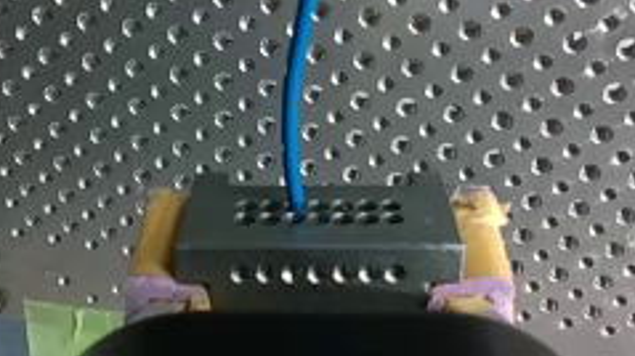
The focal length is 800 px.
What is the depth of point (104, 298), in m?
0.43
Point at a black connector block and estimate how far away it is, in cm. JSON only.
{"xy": [317, 240], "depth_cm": 11.3}
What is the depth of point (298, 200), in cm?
12.0
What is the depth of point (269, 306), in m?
0.11
